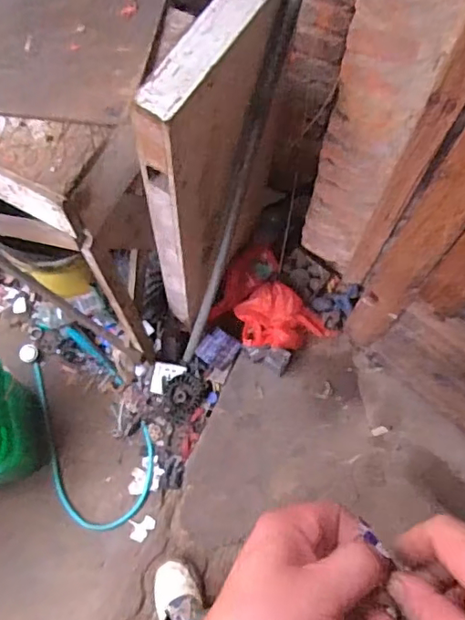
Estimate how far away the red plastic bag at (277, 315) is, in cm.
141.6
